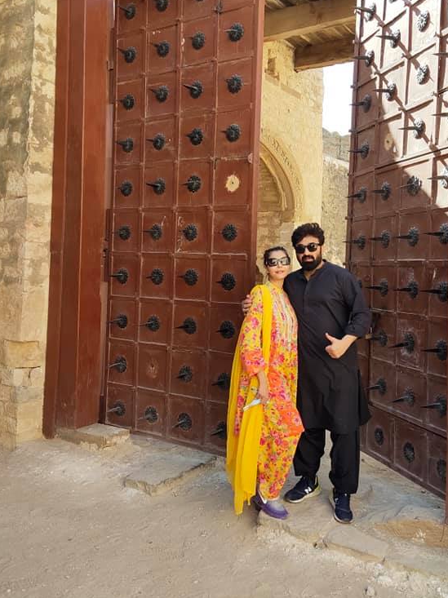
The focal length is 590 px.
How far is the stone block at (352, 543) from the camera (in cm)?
280.7
